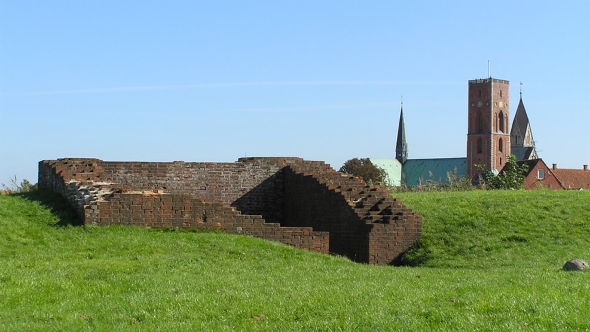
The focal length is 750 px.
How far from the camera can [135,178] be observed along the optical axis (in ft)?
64.8

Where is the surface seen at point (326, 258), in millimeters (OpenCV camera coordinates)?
(628, 1837, 14891)

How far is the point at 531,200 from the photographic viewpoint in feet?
65.8

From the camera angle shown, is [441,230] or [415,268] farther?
[441,230]

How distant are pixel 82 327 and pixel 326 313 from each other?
2.73 m

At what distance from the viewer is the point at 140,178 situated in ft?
65.0

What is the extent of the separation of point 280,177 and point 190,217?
204 inches

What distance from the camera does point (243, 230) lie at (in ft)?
54.1

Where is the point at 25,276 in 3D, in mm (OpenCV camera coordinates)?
(-3940, 1608, 10977)

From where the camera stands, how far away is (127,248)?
1403cm

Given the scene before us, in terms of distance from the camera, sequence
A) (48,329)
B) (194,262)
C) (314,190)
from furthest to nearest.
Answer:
(314,190) → (194,262) → (48,329)

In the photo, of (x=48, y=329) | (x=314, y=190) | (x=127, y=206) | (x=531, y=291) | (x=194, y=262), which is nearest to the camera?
(x=48, y=329)

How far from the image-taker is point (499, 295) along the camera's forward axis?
9383mm

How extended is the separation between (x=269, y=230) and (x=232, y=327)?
825 centimetres

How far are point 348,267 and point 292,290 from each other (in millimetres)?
3447

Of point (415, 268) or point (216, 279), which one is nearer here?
point (216, 279)

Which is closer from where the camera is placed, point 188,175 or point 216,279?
point 216,279

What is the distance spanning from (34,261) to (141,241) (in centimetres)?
245

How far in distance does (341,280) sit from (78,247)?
5.32 meters

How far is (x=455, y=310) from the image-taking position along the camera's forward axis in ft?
28.0

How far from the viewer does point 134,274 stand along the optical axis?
38.5 ft

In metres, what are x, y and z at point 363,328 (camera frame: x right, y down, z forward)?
(0.72, 1.71, 7.90)

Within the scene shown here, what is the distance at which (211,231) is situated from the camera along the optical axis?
16219mm
